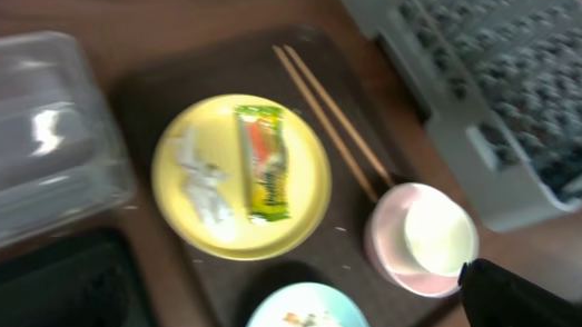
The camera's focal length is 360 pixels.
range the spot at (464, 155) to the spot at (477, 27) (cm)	24
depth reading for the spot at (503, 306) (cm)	7
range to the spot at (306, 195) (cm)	41
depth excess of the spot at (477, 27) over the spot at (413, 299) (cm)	16
